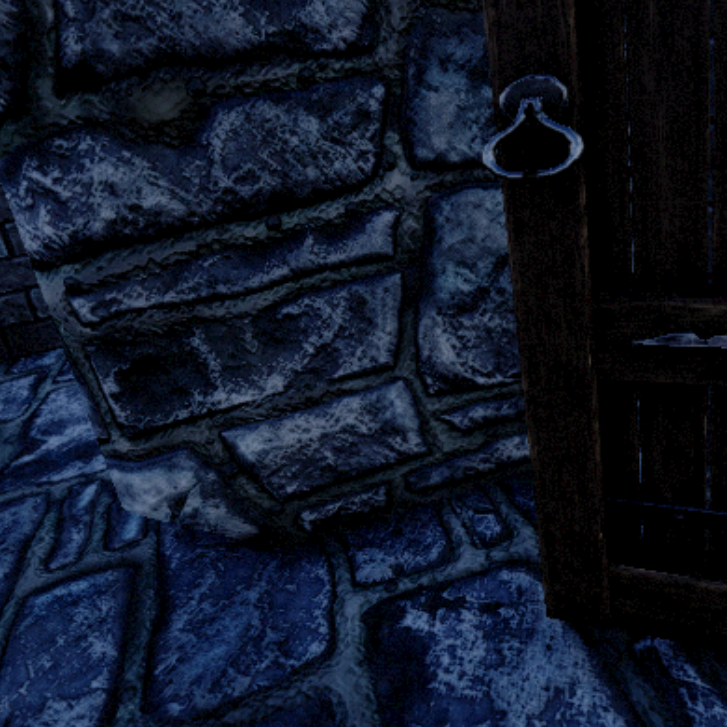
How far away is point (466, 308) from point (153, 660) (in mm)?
1081

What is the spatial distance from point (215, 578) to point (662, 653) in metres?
1.07

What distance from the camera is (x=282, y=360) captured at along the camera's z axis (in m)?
1.47

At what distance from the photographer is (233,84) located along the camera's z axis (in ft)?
3.94

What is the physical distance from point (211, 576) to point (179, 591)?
0.26 feet

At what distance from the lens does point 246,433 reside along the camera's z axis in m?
1.52

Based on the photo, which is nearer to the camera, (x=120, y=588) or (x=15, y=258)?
(x=120, y=588)

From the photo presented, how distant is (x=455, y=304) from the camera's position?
1.51m

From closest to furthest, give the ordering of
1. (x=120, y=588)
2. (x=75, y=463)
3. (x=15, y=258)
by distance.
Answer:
(x=120, y=588)
(x=75, y=463)
(x=15, y=258)

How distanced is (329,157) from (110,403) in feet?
2.46

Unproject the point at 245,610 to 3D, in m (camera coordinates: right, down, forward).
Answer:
(-0.27, 0.58, 1.55)

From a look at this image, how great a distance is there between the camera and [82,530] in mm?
1983

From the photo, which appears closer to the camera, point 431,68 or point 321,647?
point 431,68

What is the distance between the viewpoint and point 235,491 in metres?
1.57

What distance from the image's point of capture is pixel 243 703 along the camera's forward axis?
134 cm

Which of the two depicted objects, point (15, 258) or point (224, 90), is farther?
point (15, 258)

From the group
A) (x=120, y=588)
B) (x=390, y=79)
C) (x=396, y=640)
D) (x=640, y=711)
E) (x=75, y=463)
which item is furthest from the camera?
(x=75, y=463)

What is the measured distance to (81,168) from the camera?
1.22 m

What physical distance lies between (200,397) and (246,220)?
1.42 feet

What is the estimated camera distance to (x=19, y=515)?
213 centimetres

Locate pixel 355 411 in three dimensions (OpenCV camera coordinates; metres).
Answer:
(-0.01, 0.11, 1.56)

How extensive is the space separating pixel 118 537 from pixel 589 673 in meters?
1.35

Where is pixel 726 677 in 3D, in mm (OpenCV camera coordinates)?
(681, 578, 1141)
